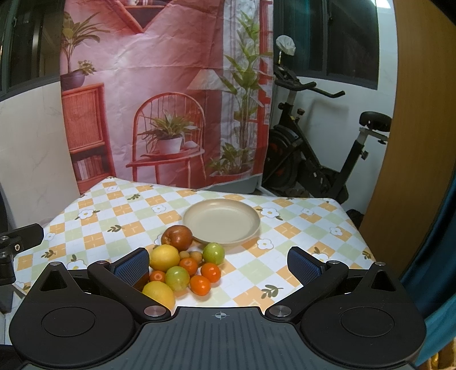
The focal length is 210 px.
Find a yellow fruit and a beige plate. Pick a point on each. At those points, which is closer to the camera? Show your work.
Yellow fruit: at (157, 291), depth: about 31.3 cm
Beige plate: at (224, 221), depth: about 55.8 cm
Depths: 31.3 < 55.8
Answer: yellow fruit
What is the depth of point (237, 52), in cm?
102.8
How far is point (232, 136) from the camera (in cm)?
129.4
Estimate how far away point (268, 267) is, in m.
0.420
